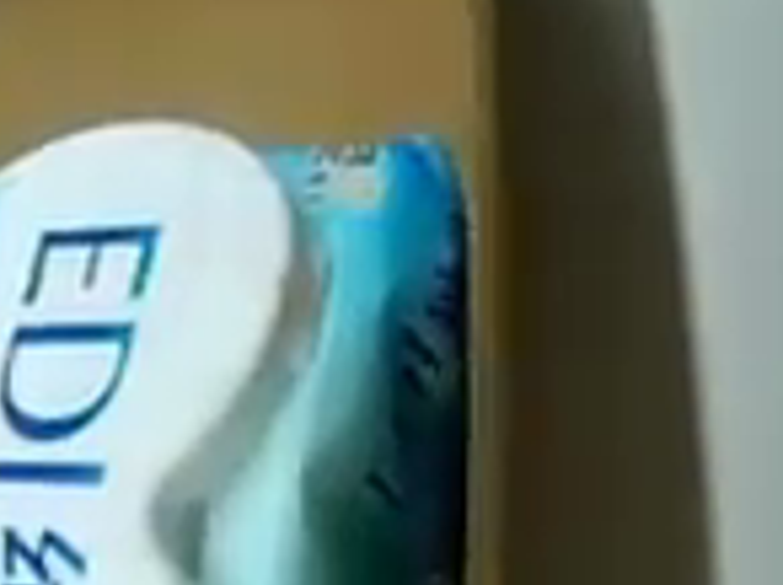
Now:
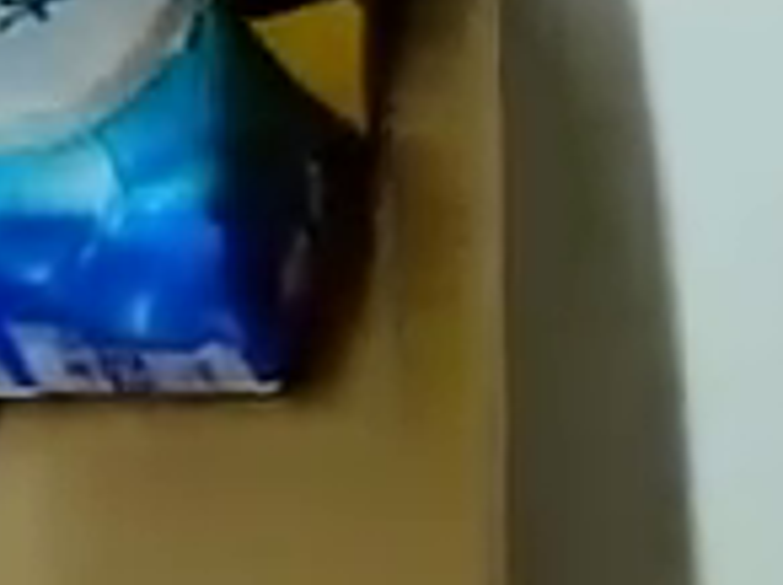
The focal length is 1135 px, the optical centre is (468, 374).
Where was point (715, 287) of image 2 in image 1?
[724, 239]
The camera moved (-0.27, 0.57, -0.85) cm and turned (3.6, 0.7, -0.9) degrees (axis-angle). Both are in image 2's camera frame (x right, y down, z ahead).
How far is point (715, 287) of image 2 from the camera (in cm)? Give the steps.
Same point in image 1: (724, 239)
Lens distortion: small
Without the rotation = (724, 239) rotated by (-3.6, -0.7, 0.9) degrees = (710, 315)
Shift in y = 315 - 287 = 28 px
Pixels from centre = 315 - 374 = -59 px
Depth = (focal length * move down - pixels from centre * move ahead) / shift = (1135 * 0.57 - (-59) * (-0.85)) / 28 = (646.95 - 50.15) / 28 = 596.8 / 28 = 21.3 cm
